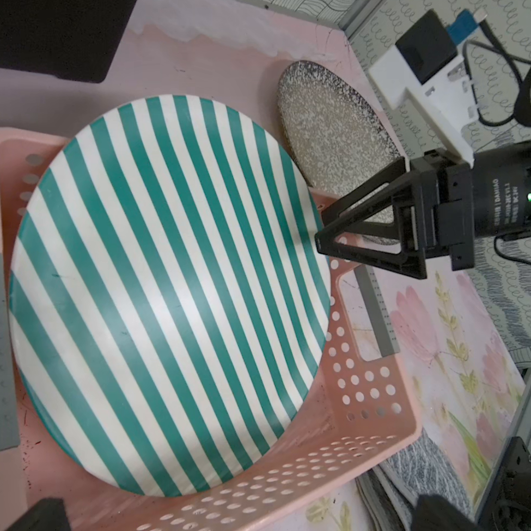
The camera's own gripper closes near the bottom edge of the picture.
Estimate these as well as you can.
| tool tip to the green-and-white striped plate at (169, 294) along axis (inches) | 6.2 |
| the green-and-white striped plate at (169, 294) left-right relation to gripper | left |
